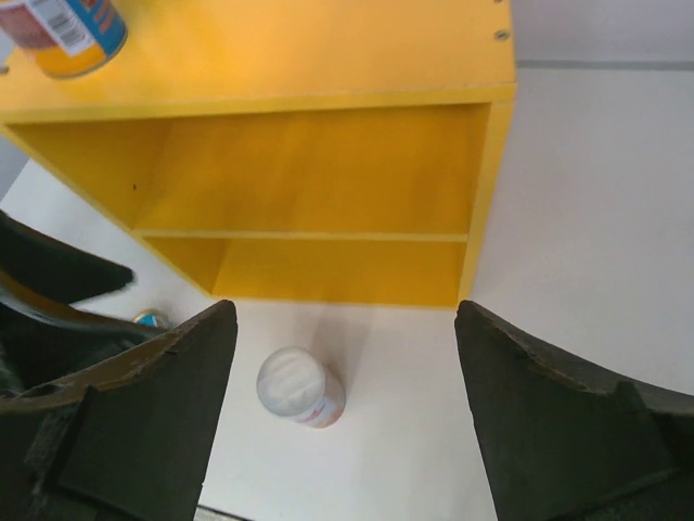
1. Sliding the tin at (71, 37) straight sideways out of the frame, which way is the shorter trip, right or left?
Left
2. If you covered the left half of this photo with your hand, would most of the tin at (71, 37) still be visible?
No
